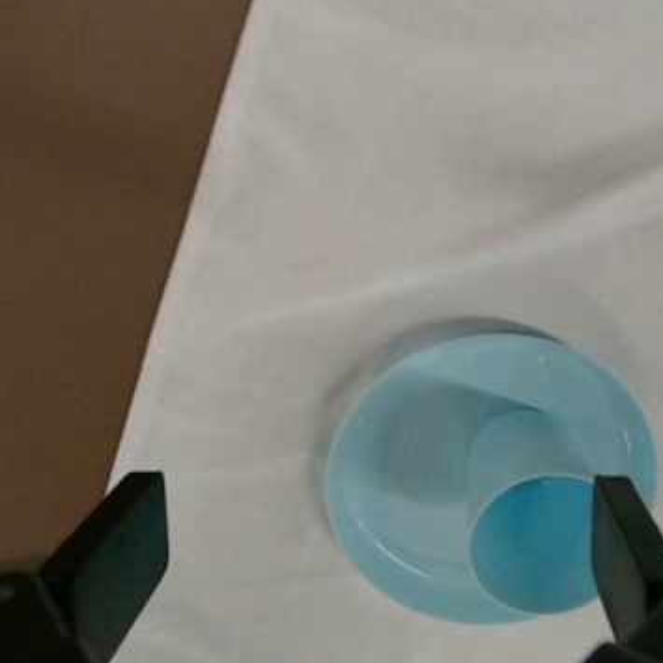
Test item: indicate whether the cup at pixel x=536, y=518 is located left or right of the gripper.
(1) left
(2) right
(2)
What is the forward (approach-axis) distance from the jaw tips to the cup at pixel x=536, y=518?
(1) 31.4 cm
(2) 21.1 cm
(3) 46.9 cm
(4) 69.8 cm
(2)
